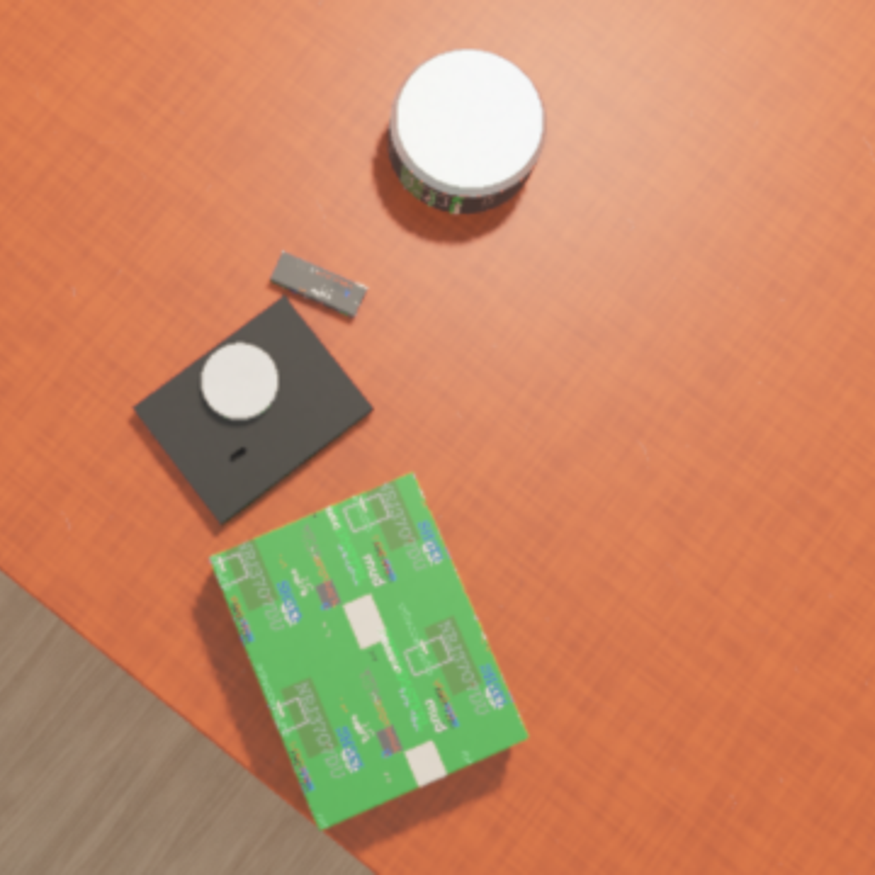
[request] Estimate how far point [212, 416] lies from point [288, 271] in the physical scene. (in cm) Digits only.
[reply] 9.1
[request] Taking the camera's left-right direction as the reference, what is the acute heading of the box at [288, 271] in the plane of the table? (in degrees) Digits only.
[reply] 24
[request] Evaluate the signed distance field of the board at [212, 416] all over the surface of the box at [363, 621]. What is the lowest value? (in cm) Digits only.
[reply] 1.6
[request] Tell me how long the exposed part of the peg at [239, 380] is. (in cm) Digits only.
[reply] 0.7
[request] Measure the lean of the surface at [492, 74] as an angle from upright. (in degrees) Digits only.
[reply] 89
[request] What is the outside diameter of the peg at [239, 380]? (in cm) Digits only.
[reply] 4.0
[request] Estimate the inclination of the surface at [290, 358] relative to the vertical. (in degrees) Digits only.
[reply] 89
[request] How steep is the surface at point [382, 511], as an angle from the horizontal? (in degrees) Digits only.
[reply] 0
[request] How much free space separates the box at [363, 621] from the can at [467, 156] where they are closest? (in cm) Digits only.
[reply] 15.2
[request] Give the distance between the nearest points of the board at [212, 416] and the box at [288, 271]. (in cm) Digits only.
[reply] 0.5
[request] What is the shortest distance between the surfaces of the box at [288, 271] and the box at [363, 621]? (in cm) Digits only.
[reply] 9.4
